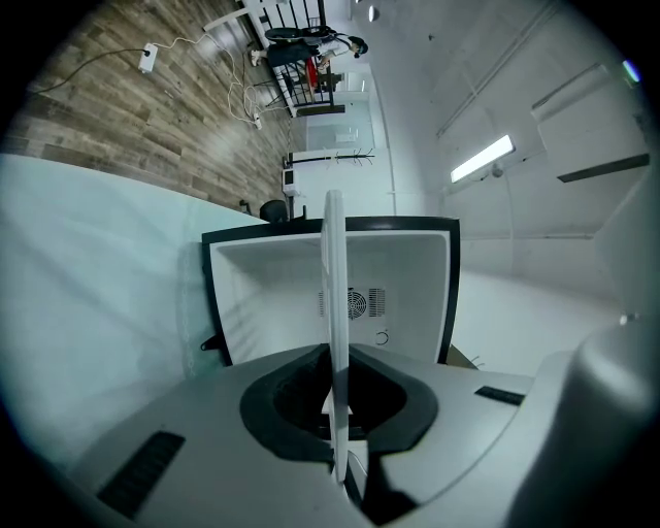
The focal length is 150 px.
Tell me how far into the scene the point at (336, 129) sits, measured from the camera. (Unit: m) 2.73 m from the camera.
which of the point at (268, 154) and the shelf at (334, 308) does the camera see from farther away The point at (268, 154), I'd say.
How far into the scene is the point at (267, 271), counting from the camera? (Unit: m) Roughly 0.45 m.
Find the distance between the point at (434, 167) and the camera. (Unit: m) About 2.42 m from the camera.
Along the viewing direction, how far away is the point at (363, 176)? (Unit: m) Roughly 2.66 m from the viewpoint.
